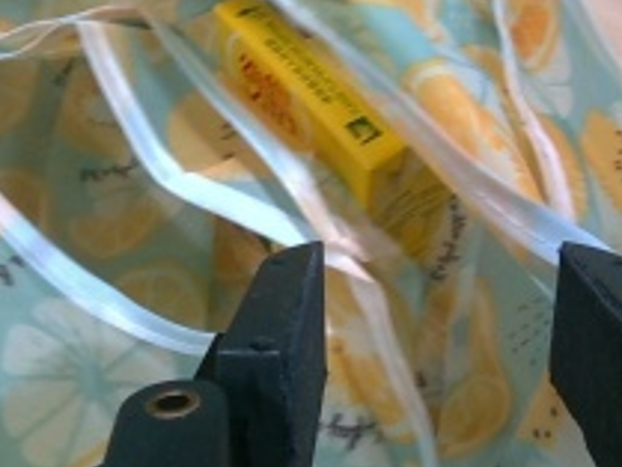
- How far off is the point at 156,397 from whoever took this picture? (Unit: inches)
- 2.8 inches from the camera.
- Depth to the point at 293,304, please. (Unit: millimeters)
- It's 85 millimeters away.
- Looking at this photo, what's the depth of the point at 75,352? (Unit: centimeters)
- Somewhere near 15.6 centimeters.
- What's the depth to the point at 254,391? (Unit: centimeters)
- I'd say 7.4 centimeters.
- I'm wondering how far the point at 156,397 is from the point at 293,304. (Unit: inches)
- Straight line: 0.8 inches.
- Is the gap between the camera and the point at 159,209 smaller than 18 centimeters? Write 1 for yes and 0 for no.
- 0
